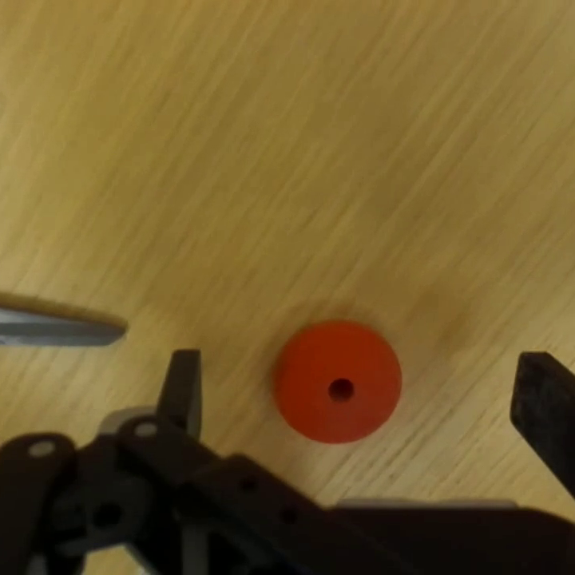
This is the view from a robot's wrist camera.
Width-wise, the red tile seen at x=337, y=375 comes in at 3.7 centimetres.
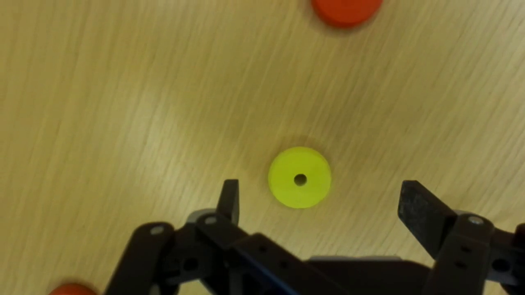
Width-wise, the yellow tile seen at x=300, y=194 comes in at 3.6 centimetres.
